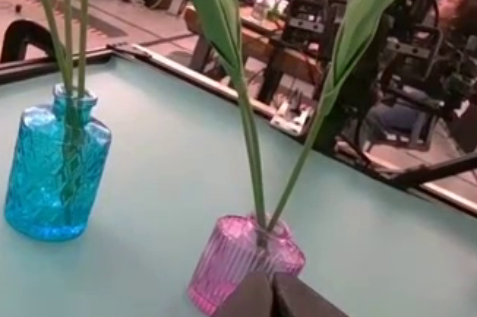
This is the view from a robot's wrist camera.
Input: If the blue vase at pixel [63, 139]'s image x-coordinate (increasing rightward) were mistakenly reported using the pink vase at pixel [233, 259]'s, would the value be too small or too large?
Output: too large
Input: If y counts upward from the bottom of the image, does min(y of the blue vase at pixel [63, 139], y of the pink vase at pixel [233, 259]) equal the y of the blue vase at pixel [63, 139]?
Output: no
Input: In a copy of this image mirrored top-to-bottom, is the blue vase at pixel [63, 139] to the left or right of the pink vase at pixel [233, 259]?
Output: left
